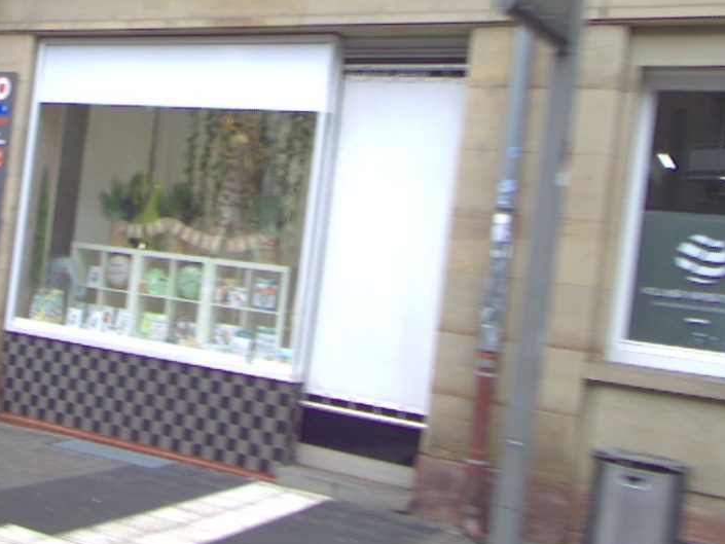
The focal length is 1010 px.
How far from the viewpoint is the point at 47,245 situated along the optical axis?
915 centimetres

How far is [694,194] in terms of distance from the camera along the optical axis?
1150 centimetres

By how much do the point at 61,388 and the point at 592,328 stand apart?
4.46 m

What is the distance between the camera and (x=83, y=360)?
846cm

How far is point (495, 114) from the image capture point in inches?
284

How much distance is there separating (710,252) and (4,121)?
19.2 feet

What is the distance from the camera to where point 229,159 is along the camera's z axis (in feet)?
32.6

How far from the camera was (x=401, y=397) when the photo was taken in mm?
7641

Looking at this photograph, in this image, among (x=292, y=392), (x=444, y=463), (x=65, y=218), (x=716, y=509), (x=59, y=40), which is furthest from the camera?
(x=65, y=218)

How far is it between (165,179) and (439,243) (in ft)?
13.2

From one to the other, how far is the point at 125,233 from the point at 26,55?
1.84m

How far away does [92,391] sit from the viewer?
330 inches

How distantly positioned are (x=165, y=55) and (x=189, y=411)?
9.47 feet

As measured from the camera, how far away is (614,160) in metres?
6.96

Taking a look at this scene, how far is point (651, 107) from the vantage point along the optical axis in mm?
7182

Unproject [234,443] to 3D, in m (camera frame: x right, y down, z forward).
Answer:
(-1.01, 1.29, 7.88)

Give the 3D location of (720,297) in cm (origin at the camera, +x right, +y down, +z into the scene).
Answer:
(225, 17, 699)

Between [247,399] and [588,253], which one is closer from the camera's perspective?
[588,253]

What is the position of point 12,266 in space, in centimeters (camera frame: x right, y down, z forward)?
(-316, -5, 880)

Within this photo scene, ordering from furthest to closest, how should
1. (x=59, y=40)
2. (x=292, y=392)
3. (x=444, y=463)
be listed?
(x=59, y=40) → (x=292, y=392) → (x=444, y=463)

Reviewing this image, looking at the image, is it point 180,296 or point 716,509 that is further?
point 180,296

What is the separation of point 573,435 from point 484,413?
0.57m

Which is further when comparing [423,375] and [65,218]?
[65,218]
